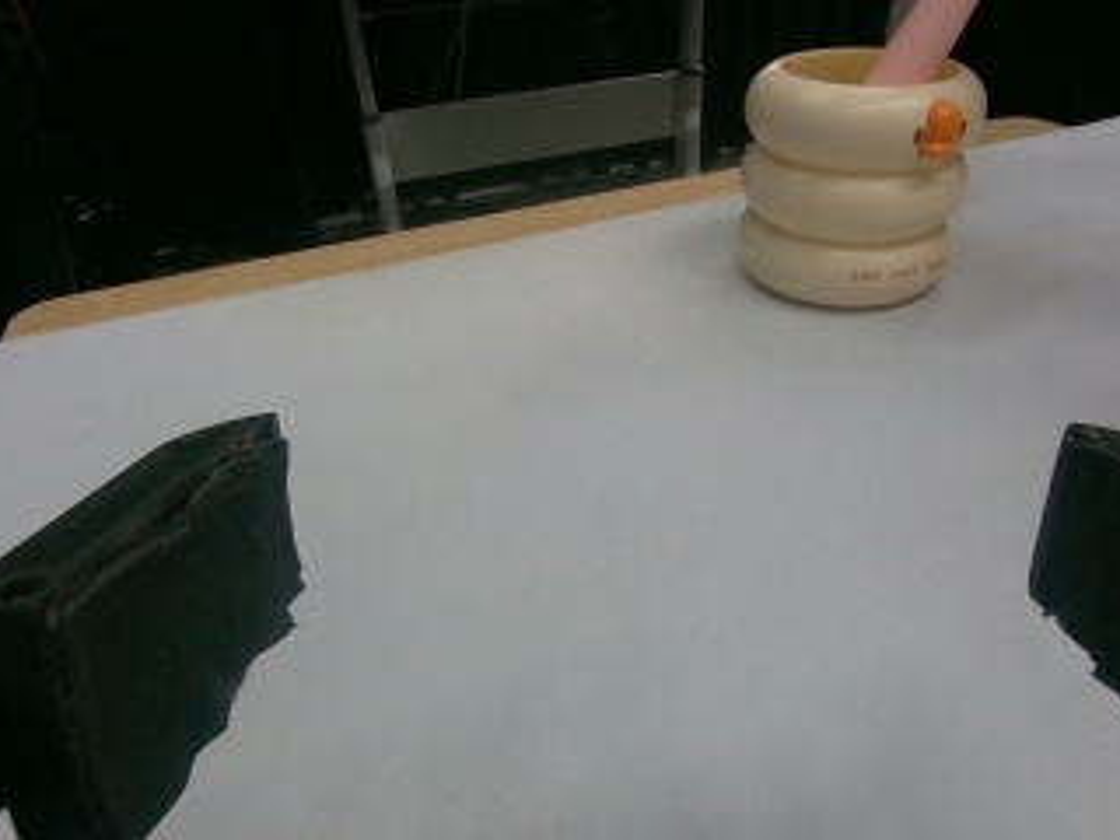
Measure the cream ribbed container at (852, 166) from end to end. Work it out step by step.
Real span ≈ 9.4 cm
Edges: (743, 172), (963, 184)
Span in pixels = √((963 − 743)² + (184 − 172)²) = 220 px
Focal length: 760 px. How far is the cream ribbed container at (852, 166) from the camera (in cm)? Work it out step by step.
Distance = focal length × real span / span in pixels = 760 × 9.4 / 220 = 32.5 cm
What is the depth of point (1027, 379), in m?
0.303
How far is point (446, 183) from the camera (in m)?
2.050
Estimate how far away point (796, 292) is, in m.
0.353
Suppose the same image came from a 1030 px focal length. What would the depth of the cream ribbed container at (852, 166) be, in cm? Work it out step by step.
Distance = focal length × real span / span in pixels = 1030 × 9.4 / 220 = 44.0 cm
